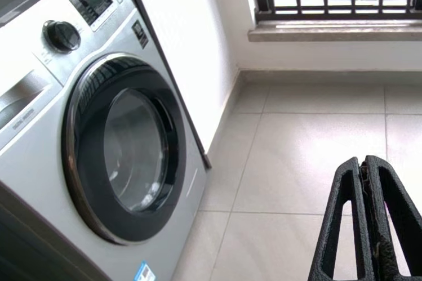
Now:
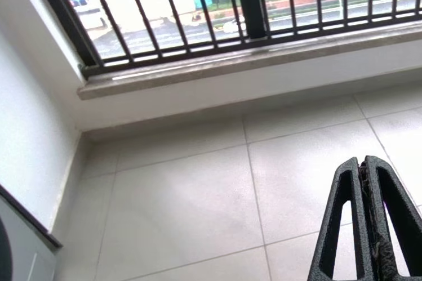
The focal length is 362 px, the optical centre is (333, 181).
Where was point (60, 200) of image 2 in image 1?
[216, 128]
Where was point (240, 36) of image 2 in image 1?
[406, 5]
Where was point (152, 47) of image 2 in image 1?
[321, 2]
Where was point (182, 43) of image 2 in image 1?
[350, 2]
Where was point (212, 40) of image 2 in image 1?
[378, 5]
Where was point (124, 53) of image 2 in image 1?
[295, 3]
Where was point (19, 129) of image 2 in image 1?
[202, 58]
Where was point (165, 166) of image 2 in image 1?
[306, 118]
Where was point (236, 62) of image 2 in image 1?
[396, 31]
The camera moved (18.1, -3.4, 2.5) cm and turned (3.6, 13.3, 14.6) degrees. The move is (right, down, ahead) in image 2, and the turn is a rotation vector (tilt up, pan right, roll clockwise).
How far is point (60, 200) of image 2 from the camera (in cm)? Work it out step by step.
Match in image 1: (216, 128)
Lens distortion: too large to triangulate
Depth ≈ 140.9 cm
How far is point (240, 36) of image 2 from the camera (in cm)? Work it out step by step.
Match in image 1: (406, 5)
Lens distortion: small
With the camera's turn undone = (406, 5) rotated by (-3.6, -13.3, -14.6) degrees = (279, 31)
Shift in x = 279 - 240 = 39 px
Pixels from centre = 279 - 333 = -54 px
Depth = (focal length * move right - pixels from centre * move ahead) / shift = (362 * 18.1 - (-54) * 2.5) / 39 = (6552.2 - (-135)) / 39 = 6687.2 / 39 = 171.5 cm
